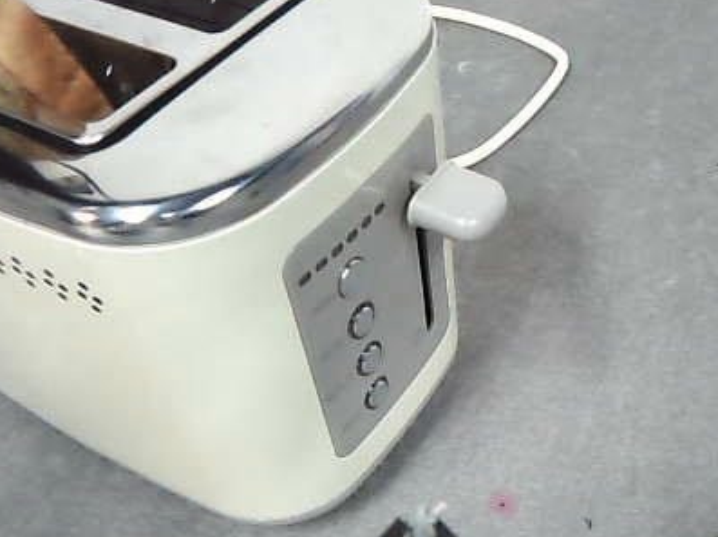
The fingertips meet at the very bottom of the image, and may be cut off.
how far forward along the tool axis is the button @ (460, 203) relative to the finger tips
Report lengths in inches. About 6.3 in.
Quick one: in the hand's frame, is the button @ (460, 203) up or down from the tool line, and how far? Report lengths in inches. 1.1 in up.
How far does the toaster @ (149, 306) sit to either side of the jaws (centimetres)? 7.8 cm to the left.
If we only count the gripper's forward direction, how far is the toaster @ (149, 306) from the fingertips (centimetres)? About 10.4 cm.
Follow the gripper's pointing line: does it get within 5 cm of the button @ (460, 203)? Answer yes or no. Yes.
